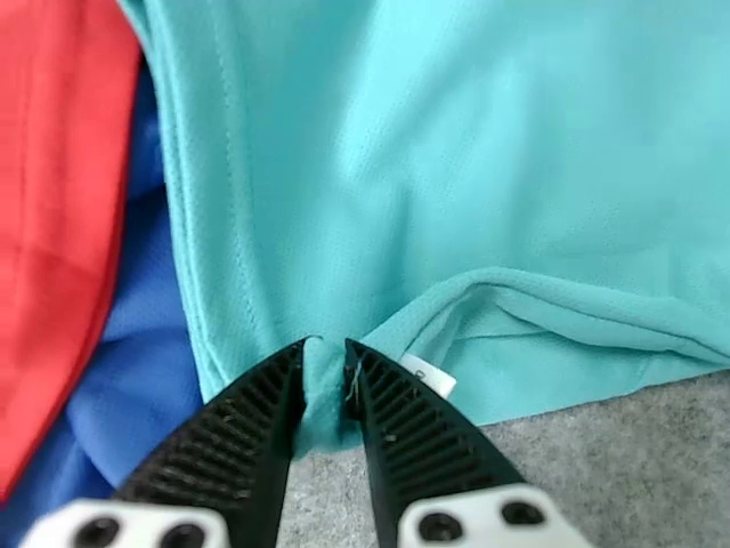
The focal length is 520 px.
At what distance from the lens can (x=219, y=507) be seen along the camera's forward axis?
0.079 metres

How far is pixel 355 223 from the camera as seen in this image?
15.3 centimetres

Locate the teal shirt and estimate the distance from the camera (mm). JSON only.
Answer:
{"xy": [456, 171], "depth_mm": 155}

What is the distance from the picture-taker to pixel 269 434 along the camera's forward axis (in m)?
0.096

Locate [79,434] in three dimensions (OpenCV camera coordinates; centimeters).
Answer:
(-8.5, 5.2, 16.4)

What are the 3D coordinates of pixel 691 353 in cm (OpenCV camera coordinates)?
(10.1, 2.5, 15.4)

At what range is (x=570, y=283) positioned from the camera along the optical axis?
150mm

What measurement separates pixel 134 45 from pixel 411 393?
105mm

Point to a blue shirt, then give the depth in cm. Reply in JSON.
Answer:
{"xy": [127, 378], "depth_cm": 16.5}

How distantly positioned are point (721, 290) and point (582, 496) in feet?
0.253

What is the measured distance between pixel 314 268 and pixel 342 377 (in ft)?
0.124

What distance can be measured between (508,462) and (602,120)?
0.112 meters

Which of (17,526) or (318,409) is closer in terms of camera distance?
(318,409)

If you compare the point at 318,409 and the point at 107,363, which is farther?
the point at 107,363

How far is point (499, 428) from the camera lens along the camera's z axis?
0.537 ft

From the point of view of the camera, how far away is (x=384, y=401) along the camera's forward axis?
0.107m

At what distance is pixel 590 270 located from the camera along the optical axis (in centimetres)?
15.8

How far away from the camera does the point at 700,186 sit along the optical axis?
6.13 inches
